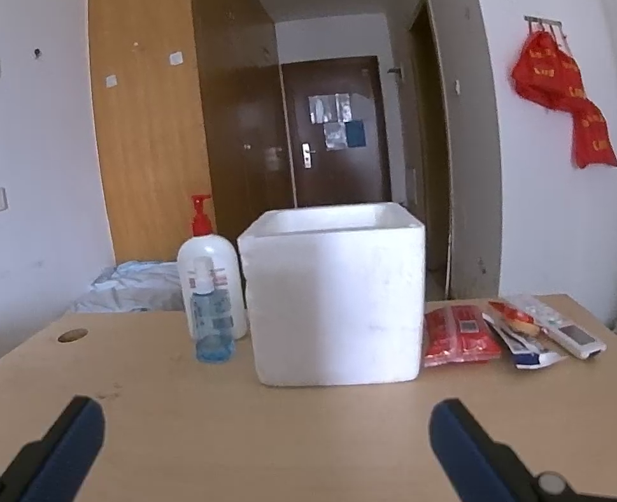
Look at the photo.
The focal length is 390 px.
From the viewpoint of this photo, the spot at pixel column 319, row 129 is 393.9 centimetres away.
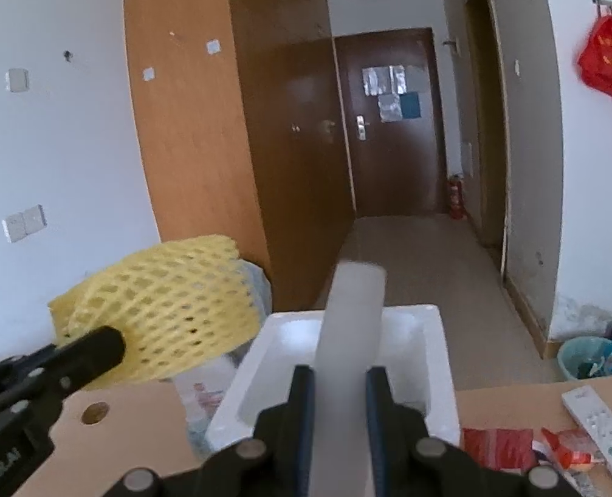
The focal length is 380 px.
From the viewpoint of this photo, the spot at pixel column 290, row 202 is 201.2 centimetres away.
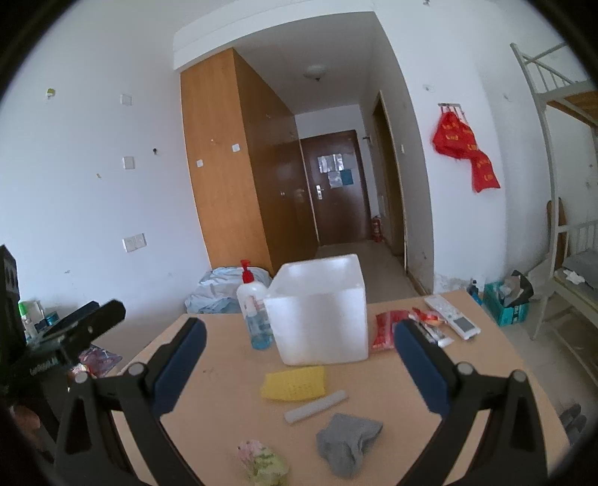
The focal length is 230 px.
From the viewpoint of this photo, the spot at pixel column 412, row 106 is 119.5 centimetres away.
